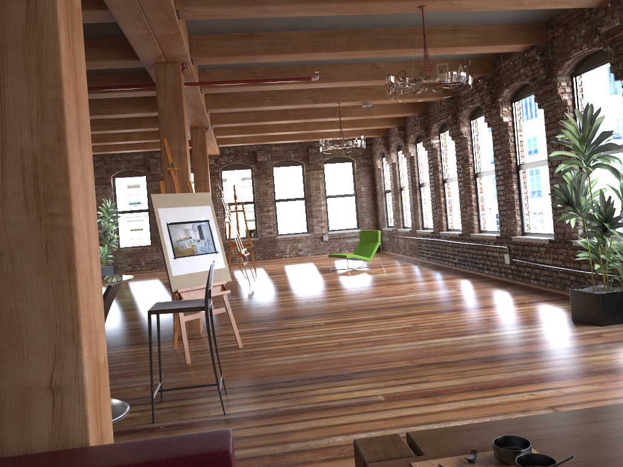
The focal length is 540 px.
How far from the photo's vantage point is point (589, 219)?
16.6ft

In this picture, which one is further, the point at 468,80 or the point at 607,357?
the point at 468,80

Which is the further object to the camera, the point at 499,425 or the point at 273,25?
the point at 273,25

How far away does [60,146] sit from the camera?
1734mm

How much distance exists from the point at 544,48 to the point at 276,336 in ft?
15.6

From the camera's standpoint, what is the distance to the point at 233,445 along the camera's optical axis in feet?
5.61

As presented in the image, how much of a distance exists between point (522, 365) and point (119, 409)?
9.58ft

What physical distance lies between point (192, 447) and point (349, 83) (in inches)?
271

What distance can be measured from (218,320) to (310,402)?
3.44 metres

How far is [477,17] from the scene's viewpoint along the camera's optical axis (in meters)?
6.22

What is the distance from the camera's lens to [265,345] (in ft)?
17.7

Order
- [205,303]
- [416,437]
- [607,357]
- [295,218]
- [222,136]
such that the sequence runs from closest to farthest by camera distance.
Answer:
[416,437] → [205,303] → [607,357] → [222,136] → [295,218]

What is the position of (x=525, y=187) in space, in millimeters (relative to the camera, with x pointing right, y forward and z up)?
(3105, 7875, 674)

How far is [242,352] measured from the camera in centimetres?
520

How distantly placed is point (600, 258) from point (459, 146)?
4.74m

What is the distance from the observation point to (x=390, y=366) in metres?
4.38

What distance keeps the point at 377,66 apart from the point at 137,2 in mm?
4268

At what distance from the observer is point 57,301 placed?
1.75 m

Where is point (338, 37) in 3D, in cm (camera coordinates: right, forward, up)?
(31, 627, 230)

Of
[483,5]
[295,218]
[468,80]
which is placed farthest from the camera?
[295,218]

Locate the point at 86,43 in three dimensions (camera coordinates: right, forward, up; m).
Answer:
(-2.48, 5.90, 2.10)

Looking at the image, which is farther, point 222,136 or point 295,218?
point 295,218

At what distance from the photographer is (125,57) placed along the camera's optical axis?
5.96 metres
